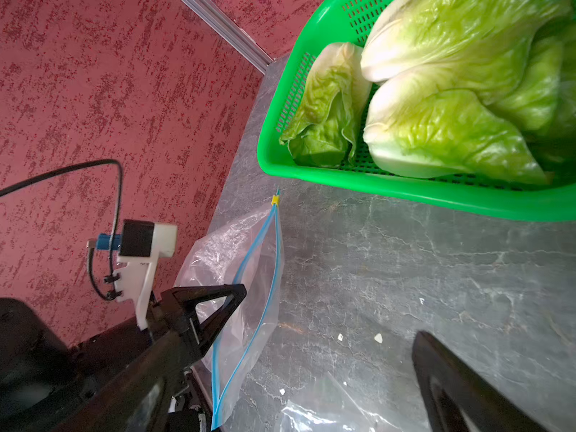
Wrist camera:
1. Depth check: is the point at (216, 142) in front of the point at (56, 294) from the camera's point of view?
no
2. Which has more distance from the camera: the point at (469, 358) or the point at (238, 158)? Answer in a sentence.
Measured from the camera, the farther of the point at (238, 158) and the point at (469, 358) is the point at (238, 158).
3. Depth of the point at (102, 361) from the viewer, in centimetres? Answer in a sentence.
In camera coordinates, the point at (102, 361) has a depth of 21.0 cm.
